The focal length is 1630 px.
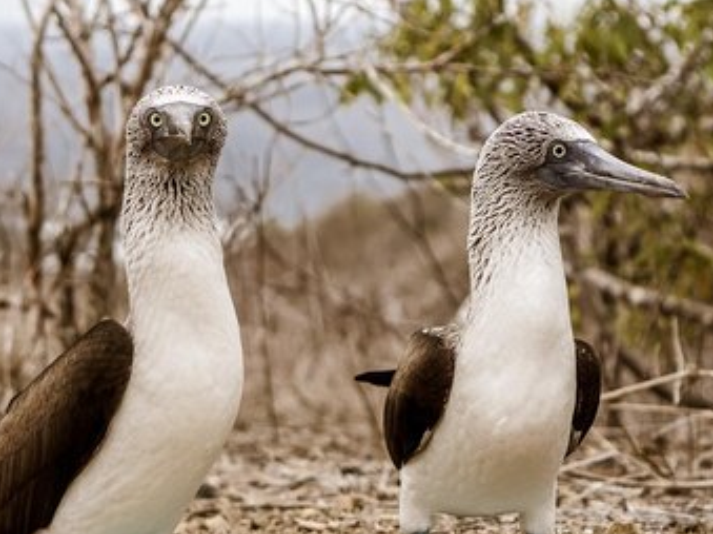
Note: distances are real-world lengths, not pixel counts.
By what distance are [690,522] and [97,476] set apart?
2.31 m

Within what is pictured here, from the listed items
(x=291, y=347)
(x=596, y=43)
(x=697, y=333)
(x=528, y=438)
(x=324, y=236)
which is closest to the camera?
(x=528, y=438)

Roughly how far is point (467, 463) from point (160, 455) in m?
0.76

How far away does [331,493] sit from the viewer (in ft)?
21.4

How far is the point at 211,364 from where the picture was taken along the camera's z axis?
403 centimetres

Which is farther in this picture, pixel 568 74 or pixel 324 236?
pixel 324 236

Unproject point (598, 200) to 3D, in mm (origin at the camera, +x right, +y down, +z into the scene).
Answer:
(1081, -296, 7269)

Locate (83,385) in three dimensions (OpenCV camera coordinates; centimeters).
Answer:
(-66, 29, 399)

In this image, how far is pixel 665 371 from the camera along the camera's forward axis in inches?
331

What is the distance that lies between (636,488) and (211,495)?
5.48 feet

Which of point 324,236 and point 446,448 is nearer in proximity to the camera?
point 446,448

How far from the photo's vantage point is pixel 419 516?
13.8 ft

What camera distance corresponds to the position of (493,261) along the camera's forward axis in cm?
406

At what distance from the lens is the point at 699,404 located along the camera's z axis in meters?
7.68

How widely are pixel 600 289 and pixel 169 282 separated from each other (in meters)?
4.60

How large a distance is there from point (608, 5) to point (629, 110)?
2.79 feet

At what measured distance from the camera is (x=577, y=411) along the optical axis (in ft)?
14.1

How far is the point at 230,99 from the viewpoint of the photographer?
7128 mm

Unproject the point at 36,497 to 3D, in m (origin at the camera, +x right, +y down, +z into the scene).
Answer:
(-0.80, 0.57, 4.08)

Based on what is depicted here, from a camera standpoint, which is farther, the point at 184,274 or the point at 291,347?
the point at 291,347

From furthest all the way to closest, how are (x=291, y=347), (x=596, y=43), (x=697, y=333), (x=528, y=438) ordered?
(x=291, y=347) → (x=697, y=333) → (x=596, y=43) → (x=528, y=438)

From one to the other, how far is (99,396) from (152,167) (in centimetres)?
59

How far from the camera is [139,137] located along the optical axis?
13.4ft
